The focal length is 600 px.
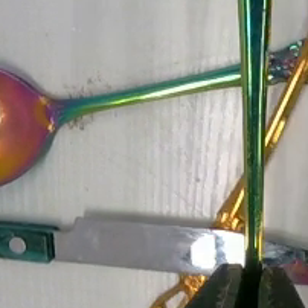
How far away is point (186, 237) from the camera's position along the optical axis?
205 millimetres

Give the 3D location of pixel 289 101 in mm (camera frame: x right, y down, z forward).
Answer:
(42, -17, 186)

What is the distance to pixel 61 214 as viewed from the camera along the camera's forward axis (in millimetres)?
220

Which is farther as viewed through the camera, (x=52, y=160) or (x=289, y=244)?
(x=52, y=160)

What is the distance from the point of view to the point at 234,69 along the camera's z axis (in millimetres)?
190

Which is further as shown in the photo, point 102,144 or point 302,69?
point 102,144

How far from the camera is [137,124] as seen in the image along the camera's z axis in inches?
8.08

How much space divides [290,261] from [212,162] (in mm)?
42

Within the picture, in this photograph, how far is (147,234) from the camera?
0.21 meters

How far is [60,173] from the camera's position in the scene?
21.8cm

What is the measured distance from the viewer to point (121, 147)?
0.684 feet

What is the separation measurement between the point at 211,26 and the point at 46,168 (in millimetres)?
76

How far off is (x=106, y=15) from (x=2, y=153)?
0.182 feet

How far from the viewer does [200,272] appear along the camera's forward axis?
206 millimetres

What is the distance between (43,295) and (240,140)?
0.313ft

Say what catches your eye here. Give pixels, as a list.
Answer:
- slim iridescent utensil [253, 20]

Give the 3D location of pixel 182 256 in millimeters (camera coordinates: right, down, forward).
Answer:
(10, 36, 207)
